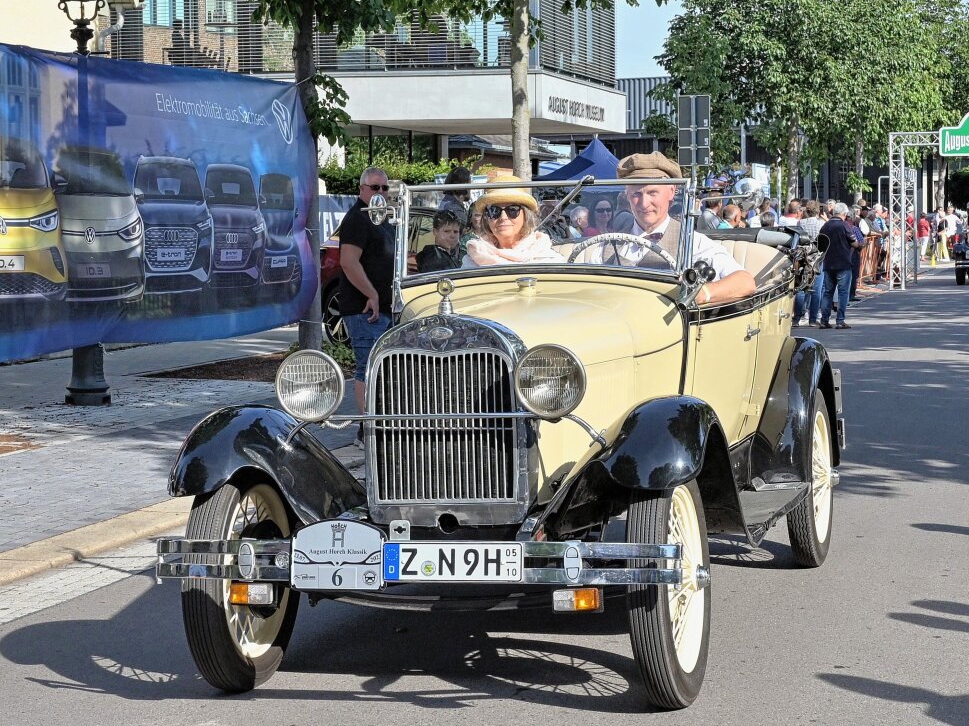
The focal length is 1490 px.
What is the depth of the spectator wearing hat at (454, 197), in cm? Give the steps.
Edges: (468, 170), (462, 227)
True size ≈ 25.1 cm
Apparent size = √((468 - 462)² + (227 - 170)²) = 57 px
Distance = focal length × true size / apparent size = 1490 × 25.1 / 57 = 656.1 cm
